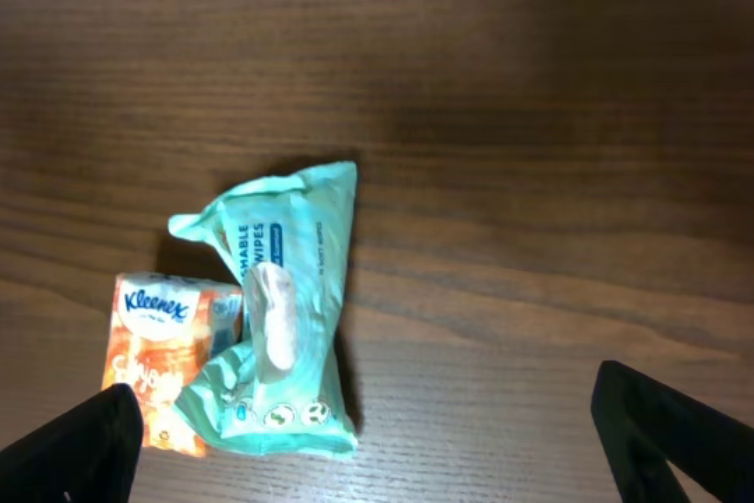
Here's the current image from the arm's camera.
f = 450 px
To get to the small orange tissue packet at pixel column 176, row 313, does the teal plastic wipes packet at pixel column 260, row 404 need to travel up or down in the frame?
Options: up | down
up

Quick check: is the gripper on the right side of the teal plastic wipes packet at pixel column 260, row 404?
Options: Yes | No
Yes

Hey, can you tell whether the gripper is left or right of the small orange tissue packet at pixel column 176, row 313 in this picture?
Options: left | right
right

